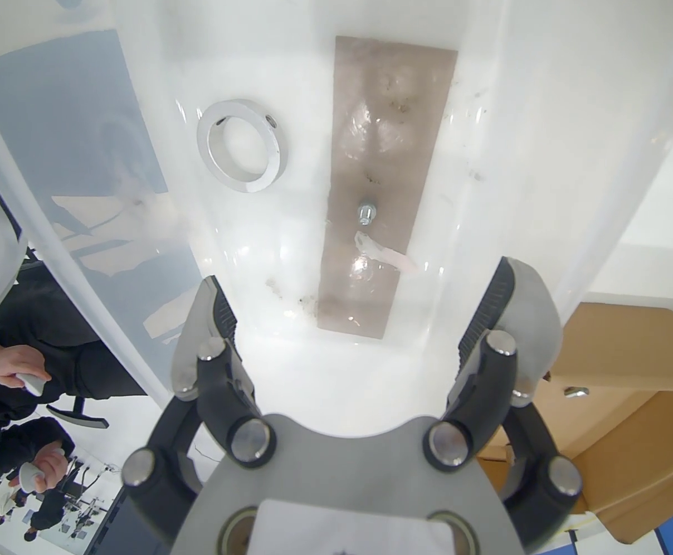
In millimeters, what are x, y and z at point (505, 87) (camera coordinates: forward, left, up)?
(118, -84, 93)

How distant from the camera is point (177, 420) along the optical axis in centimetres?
7.9

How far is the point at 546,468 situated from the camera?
6.3 cm

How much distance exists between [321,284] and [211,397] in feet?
0.501

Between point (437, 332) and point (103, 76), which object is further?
point (437, 332)

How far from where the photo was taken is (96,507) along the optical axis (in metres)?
4.227

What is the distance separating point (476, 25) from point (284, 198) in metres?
0.133

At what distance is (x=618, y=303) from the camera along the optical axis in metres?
0.185

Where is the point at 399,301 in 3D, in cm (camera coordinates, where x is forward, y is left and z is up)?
(22.0, -5.5, -1.9)

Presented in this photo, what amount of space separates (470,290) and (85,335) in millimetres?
1031

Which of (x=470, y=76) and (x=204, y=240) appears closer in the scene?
(x=470, y=76)

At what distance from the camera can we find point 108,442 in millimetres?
3500

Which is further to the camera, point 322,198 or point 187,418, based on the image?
point 322,198

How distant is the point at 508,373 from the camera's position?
71 millimetres

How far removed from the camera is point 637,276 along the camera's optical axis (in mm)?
168

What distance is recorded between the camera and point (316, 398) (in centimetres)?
35.2

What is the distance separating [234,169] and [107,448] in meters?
5.421
